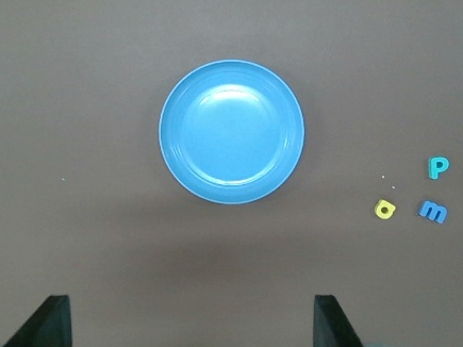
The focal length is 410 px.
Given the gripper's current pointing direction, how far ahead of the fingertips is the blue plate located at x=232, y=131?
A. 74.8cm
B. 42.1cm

B.

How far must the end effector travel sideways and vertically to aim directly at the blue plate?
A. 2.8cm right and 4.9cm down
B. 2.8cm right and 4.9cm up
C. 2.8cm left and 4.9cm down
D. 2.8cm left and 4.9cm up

B.

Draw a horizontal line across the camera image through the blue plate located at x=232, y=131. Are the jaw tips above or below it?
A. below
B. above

A.

